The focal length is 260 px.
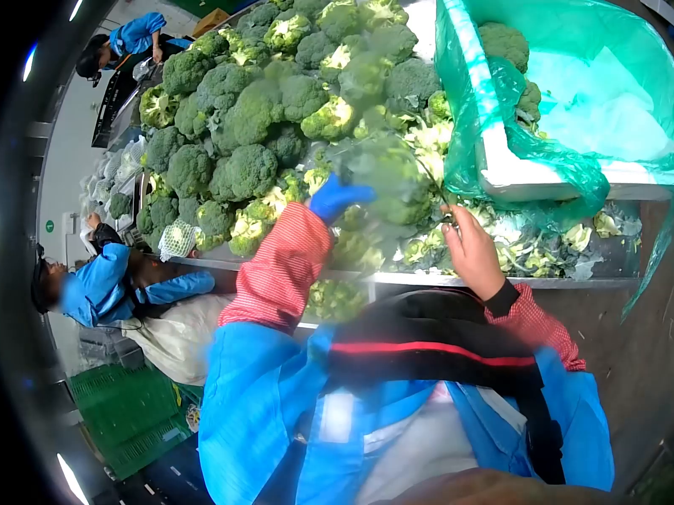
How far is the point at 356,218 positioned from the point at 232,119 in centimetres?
34.1

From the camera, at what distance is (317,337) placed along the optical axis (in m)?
0.29

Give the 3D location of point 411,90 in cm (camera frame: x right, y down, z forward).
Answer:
(14.7, -35.1, 46.1)

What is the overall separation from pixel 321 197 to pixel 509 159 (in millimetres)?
268

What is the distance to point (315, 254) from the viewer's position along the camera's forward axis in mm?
397

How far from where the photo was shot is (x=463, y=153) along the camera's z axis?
311 millimetres

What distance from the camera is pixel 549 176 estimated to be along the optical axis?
0.721 ft

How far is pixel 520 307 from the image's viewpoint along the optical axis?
27.0 centimetres

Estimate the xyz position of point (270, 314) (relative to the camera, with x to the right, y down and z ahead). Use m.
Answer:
(-0.097, 0.087, 0.354)

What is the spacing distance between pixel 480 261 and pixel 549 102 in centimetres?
39.6

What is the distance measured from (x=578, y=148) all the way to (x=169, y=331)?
5.161 ft

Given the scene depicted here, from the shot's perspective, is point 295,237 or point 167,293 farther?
point 167,293

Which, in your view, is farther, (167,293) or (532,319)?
(167,293)

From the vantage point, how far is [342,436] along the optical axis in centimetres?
15.4

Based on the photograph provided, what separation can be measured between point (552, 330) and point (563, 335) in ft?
0.07

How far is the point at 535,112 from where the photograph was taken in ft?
1.01

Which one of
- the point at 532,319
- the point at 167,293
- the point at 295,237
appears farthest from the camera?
the point at 167,293

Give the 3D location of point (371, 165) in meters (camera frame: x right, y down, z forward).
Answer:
(0.047, -0.123, 0.350)

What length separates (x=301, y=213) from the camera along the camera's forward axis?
38.3 centimetres

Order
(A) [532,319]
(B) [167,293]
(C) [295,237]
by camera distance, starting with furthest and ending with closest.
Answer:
(B) [167,293]
(C) [295,237]
(A) [532,319]

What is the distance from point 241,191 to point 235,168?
0.05 m

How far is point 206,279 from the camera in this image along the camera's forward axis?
1.17 m
